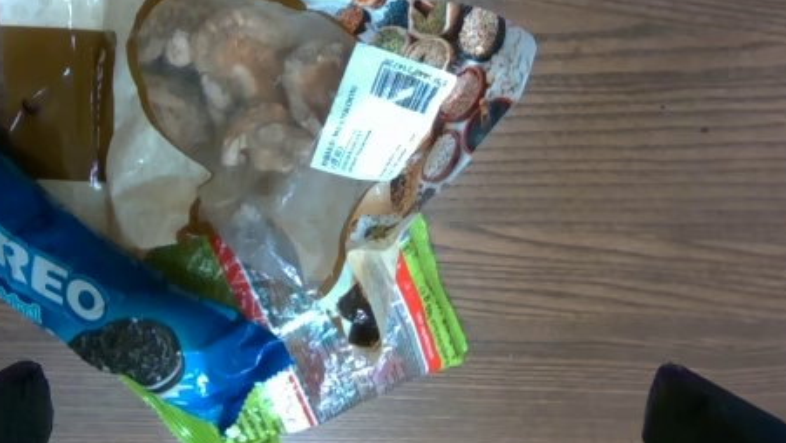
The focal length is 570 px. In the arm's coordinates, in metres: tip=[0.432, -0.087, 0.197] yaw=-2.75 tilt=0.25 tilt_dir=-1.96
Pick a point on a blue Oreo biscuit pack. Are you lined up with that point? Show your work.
Blue Oreo biscuit pack: at (154, 333)
Where the gripper would land: (282, 198)
Error right in the image ≈ -0.051 m
Error up in the image ≈ -0.059 m
Image right, in the arm's axes = (cos(yaw), sin(yaw)) = (cos(-2.75), sin(-2.75)) = (-0.924, -0.382)
Image up, in the arm's axes = (-sin(yaw), cos(yaw)) = (0.382, -0.924)
Move = error right · image right + error up · image up = -0.051 · (-0.924, -0.382) + (-0.059) · (0.382, -0.924) = (0.025, 0.074) m
Goal = tip + move = (0.432, -0.087) + (0.025, 0.074) = (0.457, -0.013) m
Length of the move = √(0.025² + 0.074²) = 0.078 m
Lined up (within 0.02 m)? 0.078 ≥ 0.02, so no
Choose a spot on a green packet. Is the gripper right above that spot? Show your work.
Green packet: at (340, 375)
Where the gripper would land: (282, 198)
Error right in the image ≈ 0.031 m
Error up in the image ≈ -0.110 m
Image right, in the arm's axes = (cos(yaw), sin(yaw)) = (cos(-2.75), sin(-2.75)) = (-0.924, -0.382)
Image up, in the arm's axes = (-sin(yaw), cos(yaw)) = (0.382, -0.924)
Move = error right · image right + error up · image up = 0.031 · (-0.924, -0.382) + (-0.110) · (0.382, -0.924) = (-0.071, 0.090) m
Goal = tip + move = (0.432, -0.087) + (-0.071, 0.090) = (0.361, 0.003) m
Length of the move = √((-0.071)² + 0.090²) = 0.115 m
Lined up (within 0.02 m)? 0.115 ≥ 0.02, so no
